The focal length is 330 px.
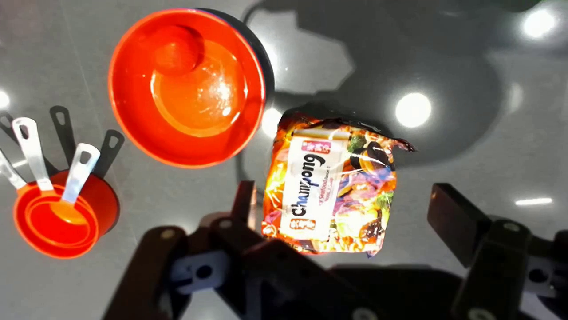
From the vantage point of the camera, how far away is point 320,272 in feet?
0.279

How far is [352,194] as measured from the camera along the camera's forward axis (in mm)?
328

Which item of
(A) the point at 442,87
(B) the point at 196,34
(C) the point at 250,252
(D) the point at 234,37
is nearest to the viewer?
(C) the point at 250,252

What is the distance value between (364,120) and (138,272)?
0.294 m

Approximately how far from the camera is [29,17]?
1.060 ft

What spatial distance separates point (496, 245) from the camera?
0.098m

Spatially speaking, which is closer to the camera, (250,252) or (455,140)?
(250,252)

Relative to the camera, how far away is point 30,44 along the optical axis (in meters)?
0.332

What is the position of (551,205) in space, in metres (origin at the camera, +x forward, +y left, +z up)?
(0.376, -0.307, -0.052)

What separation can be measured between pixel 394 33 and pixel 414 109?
0.079 metres

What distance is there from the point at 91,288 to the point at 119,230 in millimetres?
105

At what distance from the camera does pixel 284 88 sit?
1.104 ft

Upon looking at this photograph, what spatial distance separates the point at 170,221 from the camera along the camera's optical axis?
1.293 feet

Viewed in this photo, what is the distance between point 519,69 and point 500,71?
0.059ft

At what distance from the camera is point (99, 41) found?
32.8 cm

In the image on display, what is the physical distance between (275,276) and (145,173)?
33.1 centimetres

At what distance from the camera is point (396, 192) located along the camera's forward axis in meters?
0.374

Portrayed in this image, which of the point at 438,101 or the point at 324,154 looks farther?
the point at 438,101

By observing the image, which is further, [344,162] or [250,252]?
[344,162]

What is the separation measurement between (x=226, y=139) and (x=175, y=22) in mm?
118

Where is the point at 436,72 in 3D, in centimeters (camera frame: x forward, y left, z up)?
(32.7, -15.3, 8.9)

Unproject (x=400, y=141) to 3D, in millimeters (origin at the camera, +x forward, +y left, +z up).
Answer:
(306, -109, 18)

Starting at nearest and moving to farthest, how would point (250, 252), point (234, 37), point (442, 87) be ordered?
point (250, 252) < point (234, 37) < point (442, 87)
